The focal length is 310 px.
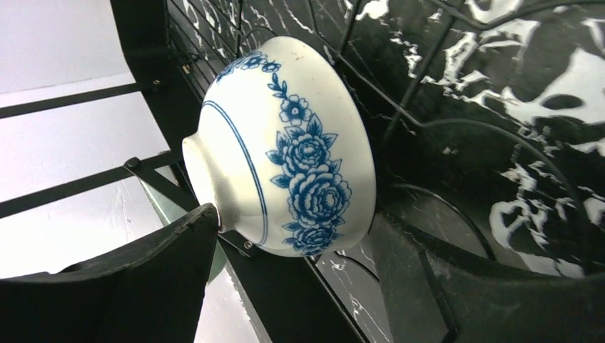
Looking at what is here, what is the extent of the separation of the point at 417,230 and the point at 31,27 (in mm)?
665

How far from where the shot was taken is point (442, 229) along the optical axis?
147mm

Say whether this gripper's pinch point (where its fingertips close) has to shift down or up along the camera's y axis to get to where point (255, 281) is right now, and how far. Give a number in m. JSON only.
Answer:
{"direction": "down", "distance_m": 0.054}

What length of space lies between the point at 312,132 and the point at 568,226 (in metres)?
0.094

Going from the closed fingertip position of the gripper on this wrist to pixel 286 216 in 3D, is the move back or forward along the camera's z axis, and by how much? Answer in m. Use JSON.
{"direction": "back", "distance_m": 0.025}

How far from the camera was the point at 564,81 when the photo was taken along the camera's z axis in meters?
0.092

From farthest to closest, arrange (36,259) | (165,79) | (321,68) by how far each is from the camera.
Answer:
(36,259), (165,79), (321,68)

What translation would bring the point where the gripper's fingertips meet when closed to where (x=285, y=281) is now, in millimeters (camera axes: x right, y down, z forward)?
(-5, 57, 66)

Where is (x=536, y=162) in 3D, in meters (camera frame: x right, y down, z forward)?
(0.083, -0.004, 0.105)

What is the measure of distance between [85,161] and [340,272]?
22.68 inches

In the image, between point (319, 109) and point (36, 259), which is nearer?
point (319, 109)

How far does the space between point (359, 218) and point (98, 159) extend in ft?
2.073

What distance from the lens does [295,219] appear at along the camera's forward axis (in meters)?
0.125

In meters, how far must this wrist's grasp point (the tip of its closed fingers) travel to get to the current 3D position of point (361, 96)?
0.070

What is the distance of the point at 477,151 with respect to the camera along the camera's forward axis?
0.121 meters

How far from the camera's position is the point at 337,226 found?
13.0 centimetres

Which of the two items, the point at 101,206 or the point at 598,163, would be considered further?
the point at 101,206

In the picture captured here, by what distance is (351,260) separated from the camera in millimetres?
221

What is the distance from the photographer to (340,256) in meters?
0.231

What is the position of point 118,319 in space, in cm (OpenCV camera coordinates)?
(-4.0, 3.3, 6.9)

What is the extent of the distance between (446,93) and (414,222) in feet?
0.226

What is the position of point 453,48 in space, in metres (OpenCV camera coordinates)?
(0.059, -0.047, 0.115)

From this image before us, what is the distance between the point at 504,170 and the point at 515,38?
0.150 feet

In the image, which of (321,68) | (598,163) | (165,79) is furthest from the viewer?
(165,79)

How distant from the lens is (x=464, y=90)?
0.383 ft

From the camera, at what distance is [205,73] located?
1.111 feet

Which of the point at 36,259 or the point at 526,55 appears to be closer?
the point at 526,55
